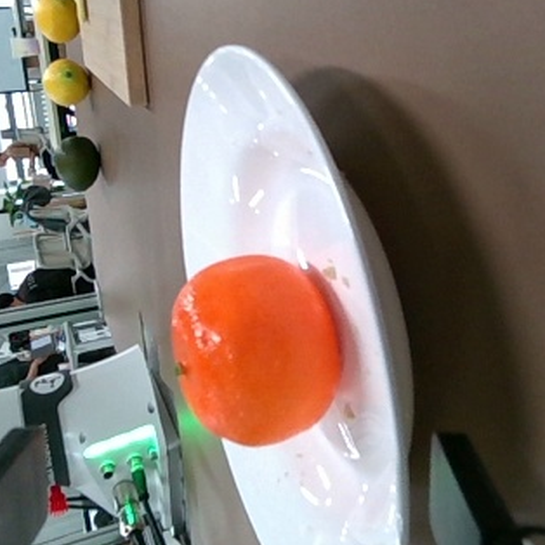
| the plate seen at (262, 188) vs the orange seen at (256, 341) farther | the plate |
| dist the plate seen at (262, 188) to the orange seen at (256, 341) | 0.08m |
| the orange seen at (256, 341) - width | 0.06m |
